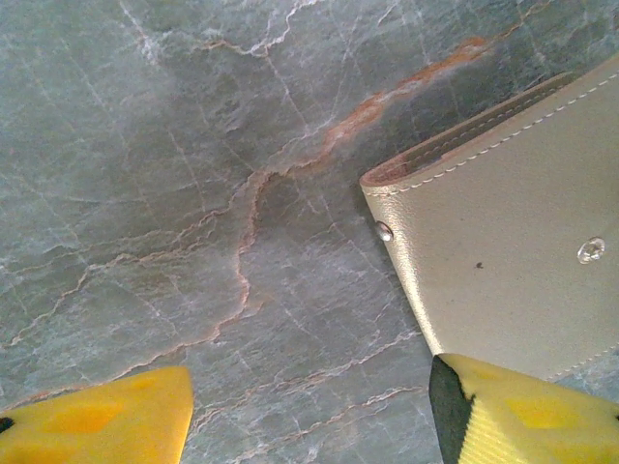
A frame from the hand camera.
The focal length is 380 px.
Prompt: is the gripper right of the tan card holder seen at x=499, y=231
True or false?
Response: False

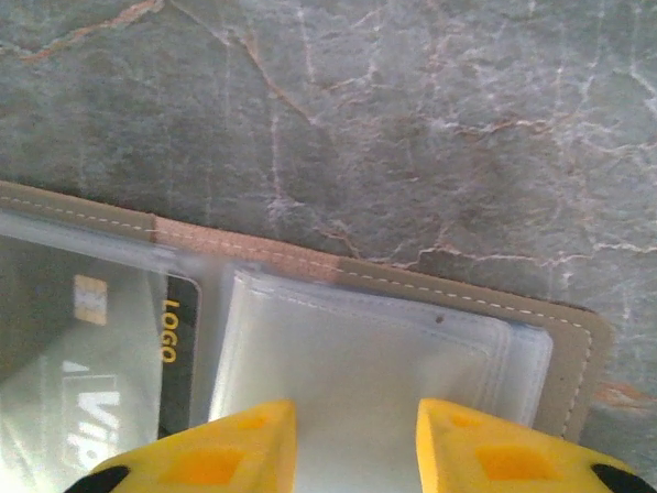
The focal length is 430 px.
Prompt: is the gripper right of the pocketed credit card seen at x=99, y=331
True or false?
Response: True

